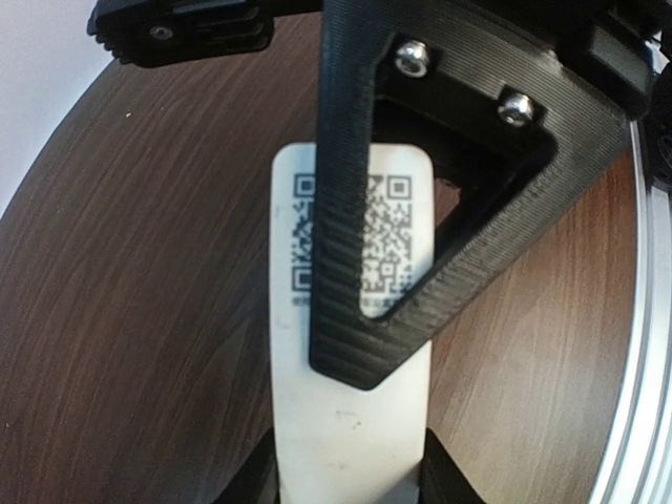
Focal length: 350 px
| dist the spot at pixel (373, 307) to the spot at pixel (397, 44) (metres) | 0.051 |
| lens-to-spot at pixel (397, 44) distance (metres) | 0.054 |
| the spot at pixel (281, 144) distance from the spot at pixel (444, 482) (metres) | 0.281 |
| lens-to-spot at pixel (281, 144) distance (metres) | 0.290 |
